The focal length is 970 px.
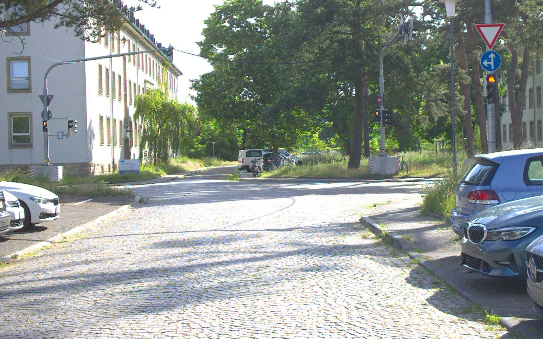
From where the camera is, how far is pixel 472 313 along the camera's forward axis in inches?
368

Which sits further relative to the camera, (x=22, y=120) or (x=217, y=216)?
(x=22, y=120)

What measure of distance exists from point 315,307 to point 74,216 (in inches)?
604

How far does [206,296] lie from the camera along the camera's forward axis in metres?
10.1

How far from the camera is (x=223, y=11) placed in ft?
231

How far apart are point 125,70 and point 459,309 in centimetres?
6577

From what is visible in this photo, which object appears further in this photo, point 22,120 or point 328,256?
point 22,120

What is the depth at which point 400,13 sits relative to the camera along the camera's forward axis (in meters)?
49.5

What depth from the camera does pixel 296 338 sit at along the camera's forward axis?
7787 mm

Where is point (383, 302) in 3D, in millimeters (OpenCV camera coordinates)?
(1139, 1360, 9685)

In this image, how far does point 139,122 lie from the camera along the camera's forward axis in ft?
262

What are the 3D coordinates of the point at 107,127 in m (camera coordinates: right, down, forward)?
(-10.83, -2.54, 64.51)

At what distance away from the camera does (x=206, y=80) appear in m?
69.2

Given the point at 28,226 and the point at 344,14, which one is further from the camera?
the point at 344,14

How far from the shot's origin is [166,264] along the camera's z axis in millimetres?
13034

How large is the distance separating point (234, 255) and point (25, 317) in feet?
16.9

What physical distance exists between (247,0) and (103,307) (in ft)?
207

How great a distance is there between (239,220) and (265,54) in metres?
47.9

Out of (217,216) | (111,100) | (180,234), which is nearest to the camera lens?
(180,234)

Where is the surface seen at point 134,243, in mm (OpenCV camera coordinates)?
(-2285, 1299, 16356)

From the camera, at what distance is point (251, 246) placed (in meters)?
15.5

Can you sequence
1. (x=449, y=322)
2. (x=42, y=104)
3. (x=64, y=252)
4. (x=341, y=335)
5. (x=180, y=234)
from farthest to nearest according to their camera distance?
(x=42, y=104), (x=180, y=234), (x=64, y=252), (x=449, y=322), (x=341, y=335)

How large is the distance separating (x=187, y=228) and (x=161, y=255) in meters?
4.85
